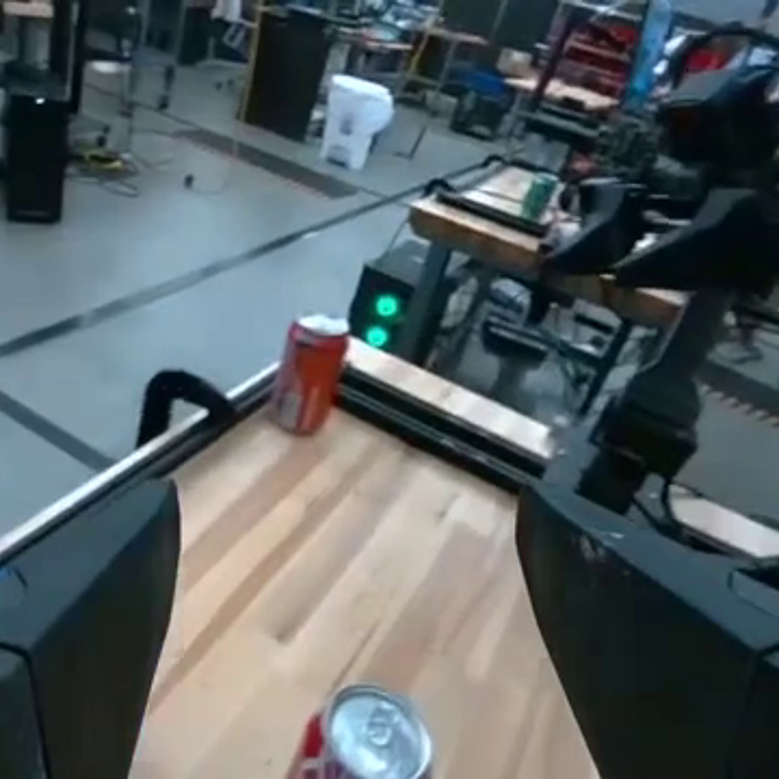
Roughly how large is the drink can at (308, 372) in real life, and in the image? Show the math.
Actual size ≈ 12.9 cm
Opposite edges: (292, 432), (325, 316)
Size in the image = √((325 - 292)² + (432 - 316)²) = 121 px
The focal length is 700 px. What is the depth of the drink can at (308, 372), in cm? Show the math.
Distance from the camera = focal length · actual size / size in the image = 700 · 12.9 / 121 = 74.6 cm
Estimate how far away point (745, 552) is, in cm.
72.3
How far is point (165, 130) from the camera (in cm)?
516.1
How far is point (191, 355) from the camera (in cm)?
261.7
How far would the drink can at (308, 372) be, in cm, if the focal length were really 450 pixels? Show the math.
Distance from the camera = focal length · actual size / size in the image = 450 · 12.9 / 121 = 48.0 cm
